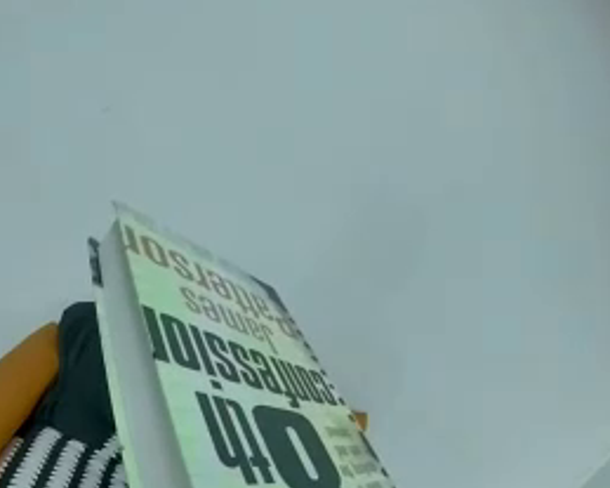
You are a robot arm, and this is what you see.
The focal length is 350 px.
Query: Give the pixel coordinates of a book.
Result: column 243, row 420
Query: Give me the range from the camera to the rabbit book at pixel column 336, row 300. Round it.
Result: The camera can't see the rabbit book from here.
